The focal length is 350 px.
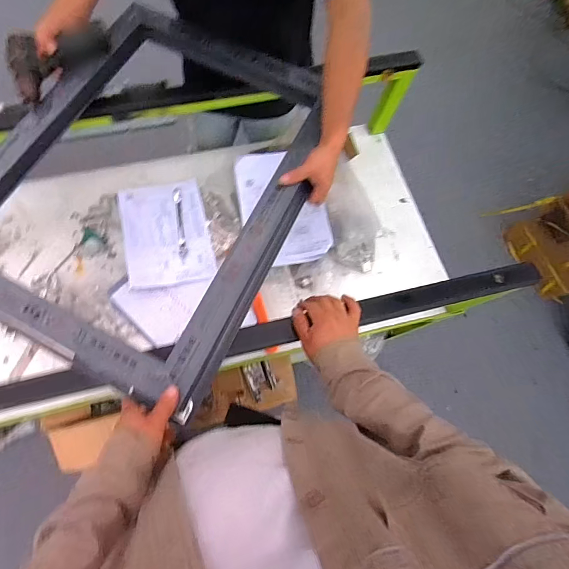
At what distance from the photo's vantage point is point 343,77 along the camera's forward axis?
0.60 meters

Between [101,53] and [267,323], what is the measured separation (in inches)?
26.89

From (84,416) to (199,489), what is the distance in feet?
3.24

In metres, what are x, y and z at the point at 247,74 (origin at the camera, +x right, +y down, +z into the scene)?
(-0.084, -0.466, 0.753)

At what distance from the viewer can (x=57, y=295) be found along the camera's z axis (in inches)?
31.98

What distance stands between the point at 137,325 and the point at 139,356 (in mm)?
301

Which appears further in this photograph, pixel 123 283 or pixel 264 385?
pixel 264 385

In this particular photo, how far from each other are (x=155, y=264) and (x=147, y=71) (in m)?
0.46

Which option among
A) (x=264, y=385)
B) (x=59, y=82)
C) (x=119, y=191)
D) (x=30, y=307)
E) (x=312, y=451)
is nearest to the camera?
(x=312, y=451)

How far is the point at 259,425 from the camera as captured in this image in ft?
1.49

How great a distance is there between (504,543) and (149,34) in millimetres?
980

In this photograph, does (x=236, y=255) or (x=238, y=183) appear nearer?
(x=236, y=255)

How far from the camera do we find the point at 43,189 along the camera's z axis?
886mm

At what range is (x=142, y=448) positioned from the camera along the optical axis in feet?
1.43

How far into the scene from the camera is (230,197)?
958mm

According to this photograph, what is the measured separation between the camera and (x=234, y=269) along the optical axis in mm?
586

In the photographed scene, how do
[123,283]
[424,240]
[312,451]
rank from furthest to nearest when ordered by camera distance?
[424,240] > [123,283] > [312,451]

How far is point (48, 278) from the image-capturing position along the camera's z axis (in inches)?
32.15

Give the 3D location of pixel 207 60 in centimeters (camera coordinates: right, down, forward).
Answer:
(-17.4, -50.6, 75.4)

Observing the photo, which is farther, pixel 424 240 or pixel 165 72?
pixel 424 240

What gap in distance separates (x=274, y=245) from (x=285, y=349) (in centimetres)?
30.2

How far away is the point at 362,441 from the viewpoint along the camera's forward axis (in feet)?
1.26

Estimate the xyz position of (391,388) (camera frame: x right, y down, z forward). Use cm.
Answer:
(14.3, 14.1, 51.2)
